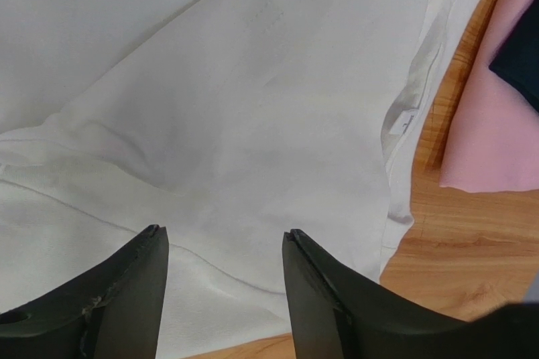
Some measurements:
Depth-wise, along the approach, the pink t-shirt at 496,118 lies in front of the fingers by 11 centimeters.
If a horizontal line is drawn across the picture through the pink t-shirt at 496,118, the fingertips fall below it.
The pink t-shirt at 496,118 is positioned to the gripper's right.
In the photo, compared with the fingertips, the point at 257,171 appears higher.
